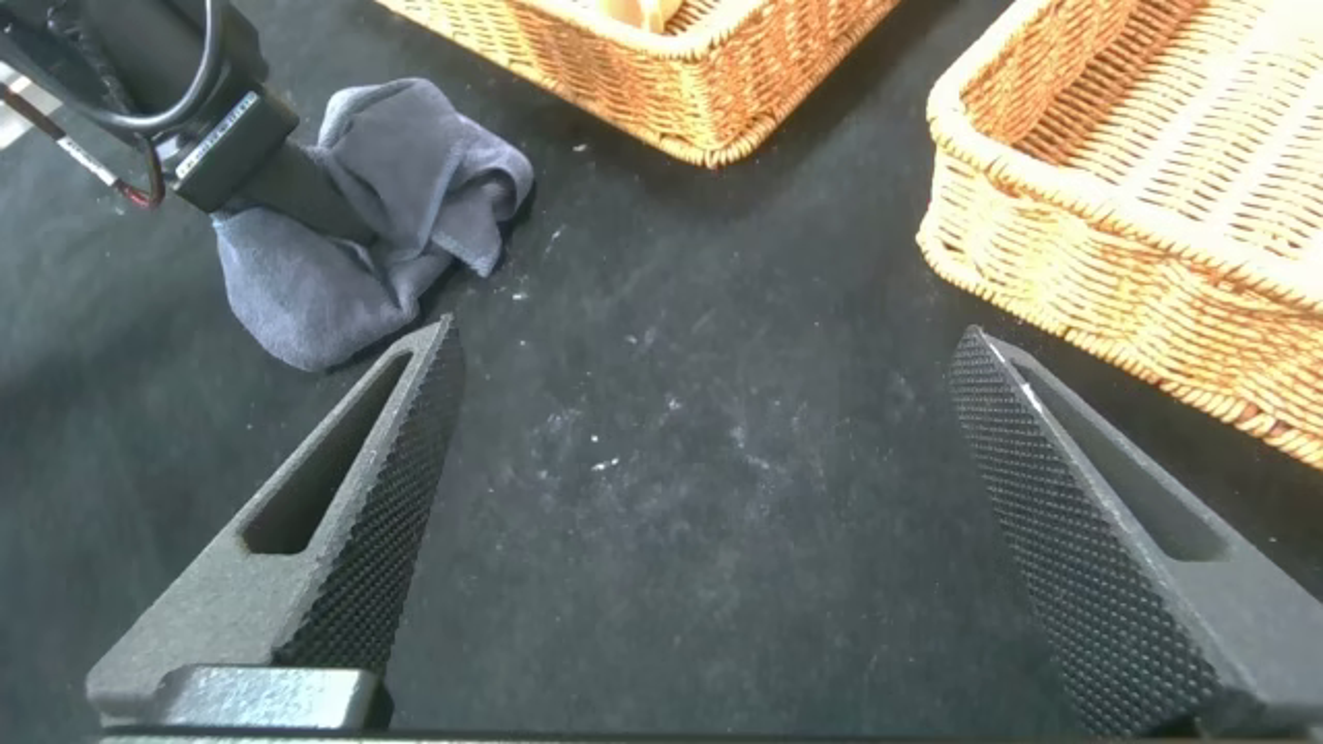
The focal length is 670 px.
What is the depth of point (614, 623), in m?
0.233
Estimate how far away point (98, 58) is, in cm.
22.8
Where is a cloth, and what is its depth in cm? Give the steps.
Position in the image: (435, 178)
Edge pixels: (259, 342), (471, 122)
Apparent size = sqrt((471 - 259)**2 + (342 - 122)**2) = 306 px
Physical size ~ 14.4 cm
Distance = focal length * physical size / apparent size = 670 * 14.4 / 306 = 31.5 cm
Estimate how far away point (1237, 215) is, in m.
0.237
